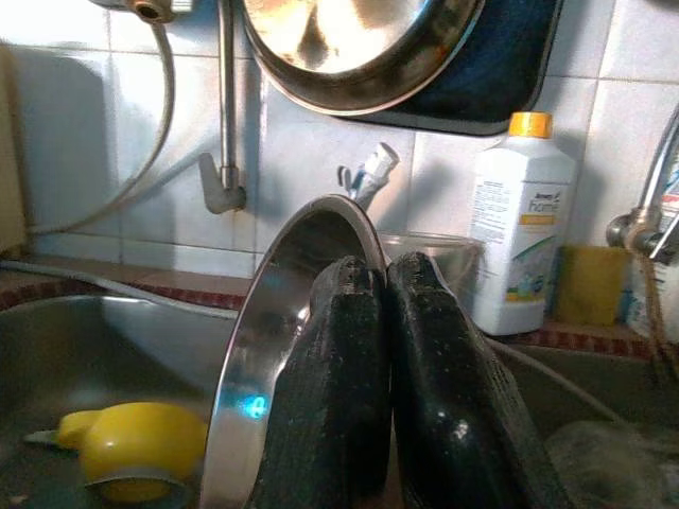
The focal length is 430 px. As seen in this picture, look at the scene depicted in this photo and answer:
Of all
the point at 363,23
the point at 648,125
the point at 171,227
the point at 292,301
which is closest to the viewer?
the point at 292,301

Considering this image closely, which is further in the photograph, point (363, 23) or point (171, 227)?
point (171, 227)

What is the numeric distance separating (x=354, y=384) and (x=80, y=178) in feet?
2.018

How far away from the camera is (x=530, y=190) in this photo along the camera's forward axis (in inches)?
15.95

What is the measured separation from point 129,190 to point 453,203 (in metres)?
0.406

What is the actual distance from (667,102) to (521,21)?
7.72 inches

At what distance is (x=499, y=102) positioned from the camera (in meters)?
0.444

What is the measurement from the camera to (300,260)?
0.201 metres

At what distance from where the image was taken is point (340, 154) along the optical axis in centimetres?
51.5

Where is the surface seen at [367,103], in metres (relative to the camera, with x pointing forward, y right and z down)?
(0.449, 0.032, -0.150)

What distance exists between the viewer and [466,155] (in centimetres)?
50.0

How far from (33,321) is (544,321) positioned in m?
0.571

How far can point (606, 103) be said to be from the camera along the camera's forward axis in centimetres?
47.1

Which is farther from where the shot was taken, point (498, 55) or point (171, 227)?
point (171, 227)

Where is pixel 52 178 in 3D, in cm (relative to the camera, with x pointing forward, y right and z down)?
(56.5, -37.7, -9.0)

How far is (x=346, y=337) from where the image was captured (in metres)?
0.067

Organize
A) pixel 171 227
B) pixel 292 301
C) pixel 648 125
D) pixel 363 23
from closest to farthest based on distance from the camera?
1. pixel 292 301
2. pixel 363 23
3. pixel 648 125
4. pixel 171 227

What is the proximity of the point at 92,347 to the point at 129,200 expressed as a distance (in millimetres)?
189

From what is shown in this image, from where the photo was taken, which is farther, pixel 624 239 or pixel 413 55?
pixel 624 239

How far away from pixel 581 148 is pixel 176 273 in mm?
519

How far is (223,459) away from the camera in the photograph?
203mm

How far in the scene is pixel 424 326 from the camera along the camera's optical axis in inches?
2.69

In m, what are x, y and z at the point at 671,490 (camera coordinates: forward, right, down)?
(0.378, 0.296, 0.217)
